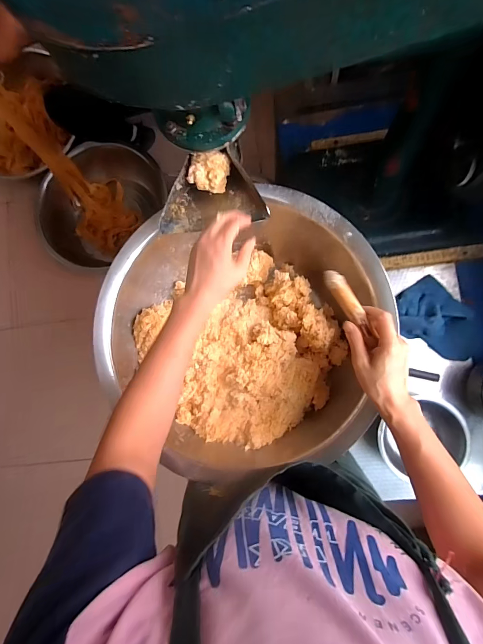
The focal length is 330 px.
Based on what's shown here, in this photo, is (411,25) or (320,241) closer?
(411,25)

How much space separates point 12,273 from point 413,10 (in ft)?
5.851

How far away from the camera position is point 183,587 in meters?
0.233

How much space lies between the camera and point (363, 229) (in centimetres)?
82.0

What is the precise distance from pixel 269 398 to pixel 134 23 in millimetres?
506

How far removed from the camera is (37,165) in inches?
56.82

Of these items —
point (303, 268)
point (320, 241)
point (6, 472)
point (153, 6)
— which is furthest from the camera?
point (6, 472)

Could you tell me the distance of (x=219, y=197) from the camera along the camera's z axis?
1.721 feet

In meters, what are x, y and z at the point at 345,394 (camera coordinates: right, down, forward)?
(0.188, 0.130, 0.596)

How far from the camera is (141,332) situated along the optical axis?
578mm

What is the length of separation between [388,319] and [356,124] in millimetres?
691

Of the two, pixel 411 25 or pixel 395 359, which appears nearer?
pixel 411 25

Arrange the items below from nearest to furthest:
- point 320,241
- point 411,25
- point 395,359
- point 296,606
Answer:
point 296,606 < point 411,25 < point 395,359 < point 320,241

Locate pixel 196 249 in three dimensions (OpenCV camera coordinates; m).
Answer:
(-0.060, -0.096, 0.442)

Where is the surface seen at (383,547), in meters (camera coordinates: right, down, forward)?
(0.108, 0.172, 0.253)

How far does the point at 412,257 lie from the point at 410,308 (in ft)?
0.411

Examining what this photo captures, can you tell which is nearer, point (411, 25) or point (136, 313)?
point (411, 25)

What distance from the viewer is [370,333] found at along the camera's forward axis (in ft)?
1.443

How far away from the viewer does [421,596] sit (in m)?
0.217

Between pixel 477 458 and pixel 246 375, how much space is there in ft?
1.997

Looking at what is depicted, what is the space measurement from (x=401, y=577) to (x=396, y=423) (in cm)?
20.9

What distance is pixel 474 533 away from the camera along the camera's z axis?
36.2 cm

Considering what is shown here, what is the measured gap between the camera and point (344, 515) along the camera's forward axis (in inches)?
11.19
